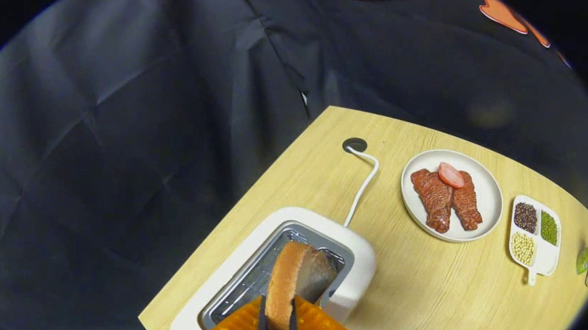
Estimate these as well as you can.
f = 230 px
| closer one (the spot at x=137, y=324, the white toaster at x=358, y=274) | the white toaster at x=358, y=274 |
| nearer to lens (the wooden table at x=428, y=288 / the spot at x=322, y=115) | the wooden table at x=428, y=288 |
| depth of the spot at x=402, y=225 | 353mm |
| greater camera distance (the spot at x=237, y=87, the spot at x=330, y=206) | the spot at x=237, y=87 |
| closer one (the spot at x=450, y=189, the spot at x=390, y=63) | the spot at x=450, y=189 |
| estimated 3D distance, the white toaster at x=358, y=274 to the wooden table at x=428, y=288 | 205mm |
